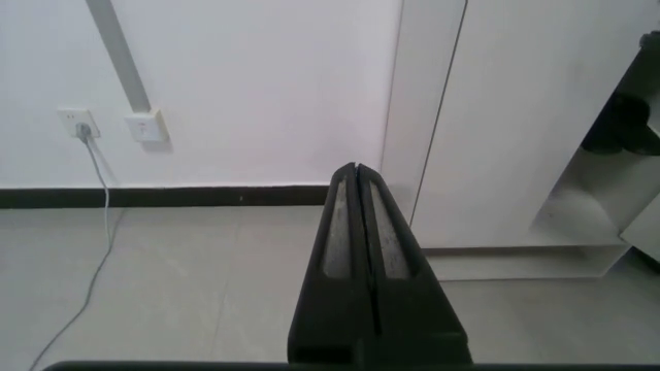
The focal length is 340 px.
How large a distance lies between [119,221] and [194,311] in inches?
14.91

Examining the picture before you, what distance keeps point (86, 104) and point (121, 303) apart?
471 mm

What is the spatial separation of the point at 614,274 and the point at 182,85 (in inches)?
46.51

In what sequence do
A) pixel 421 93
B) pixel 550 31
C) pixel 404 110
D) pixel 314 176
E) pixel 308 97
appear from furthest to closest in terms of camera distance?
1. pixel 314 176
2. pixel 308 97
3. pixel 404 110
4. pixel 421 93
5. pixel 550 31

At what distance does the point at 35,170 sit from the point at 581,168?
1.43 metres

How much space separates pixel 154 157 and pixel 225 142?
0.646 feet

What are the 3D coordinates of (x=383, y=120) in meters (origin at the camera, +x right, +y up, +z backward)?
(0.138, 0.174, -0.832)

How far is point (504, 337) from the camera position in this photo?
74.3 centimetres

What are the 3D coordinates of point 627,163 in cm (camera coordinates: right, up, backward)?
(65.9, 5.9, -72.4)

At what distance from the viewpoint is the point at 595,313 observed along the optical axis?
2.590 ft

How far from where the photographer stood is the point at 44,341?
0.71 m

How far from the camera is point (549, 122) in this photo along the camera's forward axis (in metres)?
0.53

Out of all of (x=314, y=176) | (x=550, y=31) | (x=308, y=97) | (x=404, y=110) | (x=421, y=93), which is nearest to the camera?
(x=550, y=31)

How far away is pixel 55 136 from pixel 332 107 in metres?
0.69

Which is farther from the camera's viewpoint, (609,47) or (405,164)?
(405,164)

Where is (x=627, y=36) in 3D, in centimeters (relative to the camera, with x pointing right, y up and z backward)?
(40.8, 20.9, -44.9)

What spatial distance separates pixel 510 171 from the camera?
59.5 cm

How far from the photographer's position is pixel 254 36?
701mm

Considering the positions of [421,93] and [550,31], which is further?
[421,93]

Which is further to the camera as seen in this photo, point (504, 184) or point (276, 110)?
point (276, 110)

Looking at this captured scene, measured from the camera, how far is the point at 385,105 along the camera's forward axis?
0.81 m

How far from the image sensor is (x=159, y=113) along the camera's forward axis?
2.590 ft

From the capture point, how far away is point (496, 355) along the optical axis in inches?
28.19
